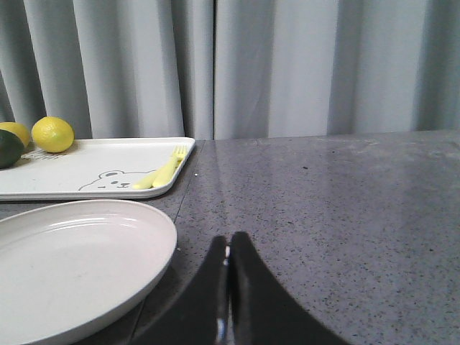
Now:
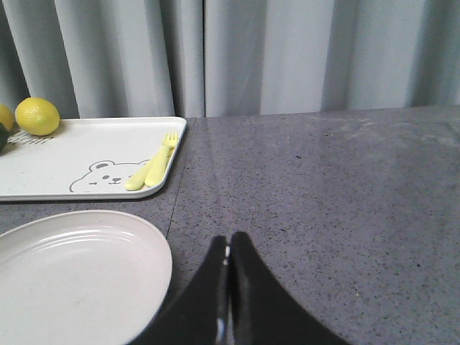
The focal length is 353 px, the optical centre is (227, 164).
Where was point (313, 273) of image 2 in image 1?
[321, 256]
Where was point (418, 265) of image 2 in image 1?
[431, 250]
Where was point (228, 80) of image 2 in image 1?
[236, 104]
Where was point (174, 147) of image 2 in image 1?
[182, 159]
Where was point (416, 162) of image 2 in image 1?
[424, 171]
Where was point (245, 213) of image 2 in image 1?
[251, 210]
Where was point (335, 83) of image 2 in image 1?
[340, 108]
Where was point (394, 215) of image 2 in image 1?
[404, 211]
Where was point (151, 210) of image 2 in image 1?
[157, 208]
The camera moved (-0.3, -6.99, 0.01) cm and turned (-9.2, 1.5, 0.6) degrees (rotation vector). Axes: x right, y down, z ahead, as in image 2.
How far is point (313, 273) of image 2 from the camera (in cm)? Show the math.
In image 1: (321, 256)
Lens distortion: small
Without the rotation = (321, 256) rotated by (9.2, -1.5, -0.6) degrees = (309, 196)
Shift in y = 196 - 273 = -77 px
Pixels from centre = 196 - 164 = 32 px
Depth = (focal length × move down - pixels from centre × move ahead) / shift = (353 × (-6.99) - 32 × 0.01) / (-77) = (-2467.47 - 0.32) / (-77) = -2467.79 / (-77) = 32.0 cm
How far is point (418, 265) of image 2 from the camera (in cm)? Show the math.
In image 1: (431, 250)
Lens distortion: small
Without the rotation = (431, 250) rotated by (9.2, -1.5, -0.6) degrees = (415, 189)
Shift in y = 189 - 265 = -76 px
Pixels from centre = 189 - 164 = 25 px
Depth = (focal length × move down - pixels from centre × move ahead) / shift = (353 × (-6.99) - 25 × 0.01) / (-76) = (-2467.47 - 0.25) / (-76) = -2467.72 / (-76) = 32.5 cm
